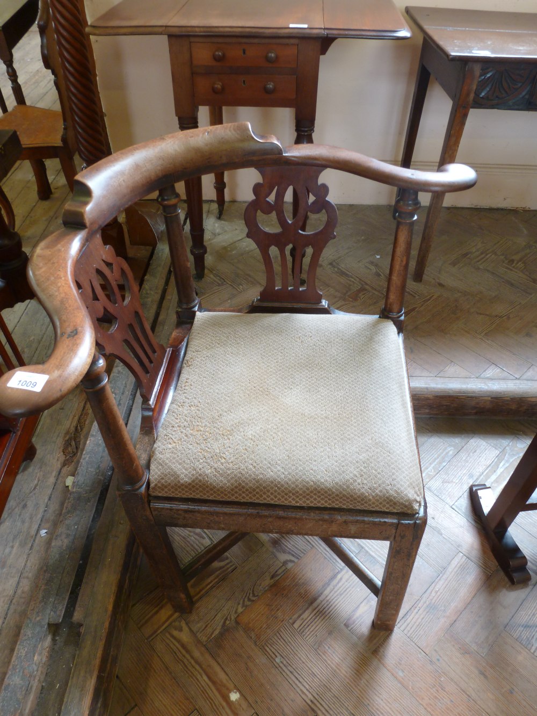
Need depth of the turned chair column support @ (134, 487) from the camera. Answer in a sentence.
Relative to the camera, the turned chair column support @ (134, 487) sits at a depth of 127.7 centimeters.
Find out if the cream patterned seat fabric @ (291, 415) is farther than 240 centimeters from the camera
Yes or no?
no
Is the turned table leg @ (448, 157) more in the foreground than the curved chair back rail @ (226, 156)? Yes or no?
no
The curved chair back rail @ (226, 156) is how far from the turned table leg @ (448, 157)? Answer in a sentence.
From the turned table leg @ (448, 157) to the curved chair back rail @ (226, 156) it is 105.0 centimeters.
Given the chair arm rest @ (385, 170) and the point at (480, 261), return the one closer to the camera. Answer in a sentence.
Between the chair arm rest @ (385, 170) and the point at (480, 261), the one more in the foreground is the chair arm rest @ (385, 170).
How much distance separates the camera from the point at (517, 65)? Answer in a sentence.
The distance from the camera to the point at (517, 65) is 197.5 centimeters.
